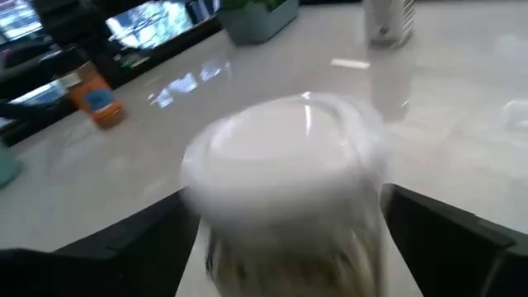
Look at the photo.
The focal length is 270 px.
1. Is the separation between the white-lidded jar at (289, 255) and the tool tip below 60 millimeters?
Yep.
